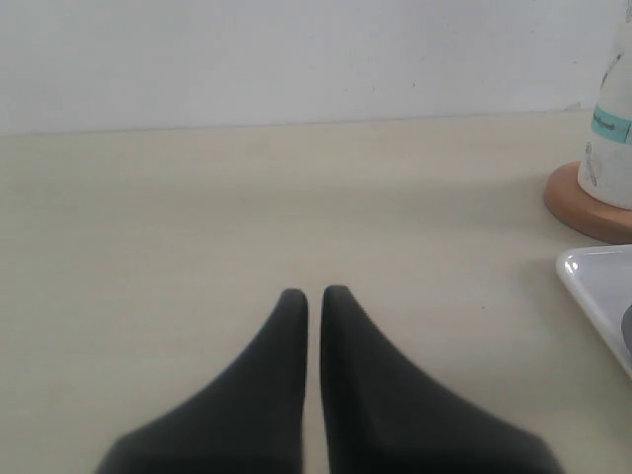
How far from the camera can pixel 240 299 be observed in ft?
1.246

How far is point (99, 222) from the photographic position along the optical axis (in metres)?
0.483

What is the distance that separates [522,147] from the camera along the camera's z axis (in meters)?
0.581

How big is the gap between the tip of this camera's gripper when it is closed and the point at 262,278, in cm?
28.4

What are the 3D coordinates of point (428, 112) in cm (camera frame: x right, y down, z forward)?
(15.7, -14.2, 67.1)

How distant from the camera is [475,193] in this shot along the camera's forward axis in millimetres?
499

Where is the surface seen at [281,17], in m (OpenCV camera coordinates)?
(-0.039, -0.242, 0.599)

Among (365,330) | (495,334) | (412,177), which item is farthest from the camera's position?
(412,177)

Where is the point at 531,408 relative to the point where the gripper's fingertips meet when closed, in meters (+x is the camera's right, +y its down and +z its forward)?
(0.127, 0.083, 0.171)

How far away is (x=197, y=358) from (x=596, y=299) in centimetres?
29.1

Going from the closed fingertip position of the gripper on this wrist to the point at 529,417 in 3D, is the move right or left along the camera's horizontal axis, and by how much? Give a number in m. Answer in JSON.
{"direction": "right", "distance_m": 0.124}

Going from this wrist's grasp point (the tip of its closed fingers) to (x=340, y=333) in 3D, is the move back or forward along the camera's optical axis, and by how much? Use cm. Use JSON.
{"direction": "back", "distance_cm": 2.7}

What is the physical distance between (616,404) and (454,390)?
0.093 metres

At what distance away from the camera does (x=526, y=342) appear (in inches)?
13.11

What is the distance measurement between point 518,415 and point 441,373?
0.160 ft

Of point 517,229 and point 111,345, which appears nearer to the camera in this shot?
point 111,345

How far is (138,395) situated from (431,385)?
0.929ft

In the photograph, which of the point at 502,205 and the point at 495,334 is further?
the point at 502,205

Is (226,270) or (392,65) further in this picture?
(392,65)

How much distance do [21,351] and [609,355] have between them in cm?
40.0

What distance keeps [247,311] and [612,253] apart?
29.4 cm

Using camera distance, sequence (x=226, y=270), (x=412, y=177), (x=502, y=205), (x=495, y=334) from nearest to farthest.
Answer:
(x=495, y=334), (x=226, y=270), (x=502, y=205), (x=412, y=177)

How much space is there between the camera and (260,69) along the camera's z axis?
634mm

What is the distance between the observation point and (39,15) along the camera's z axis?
59.4cm

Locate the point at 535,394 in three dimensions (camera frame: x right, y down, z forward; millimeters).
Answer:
(135, 109, 299)

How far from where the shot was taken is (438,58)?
0.630 m

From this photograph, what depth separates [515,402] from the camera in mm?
295
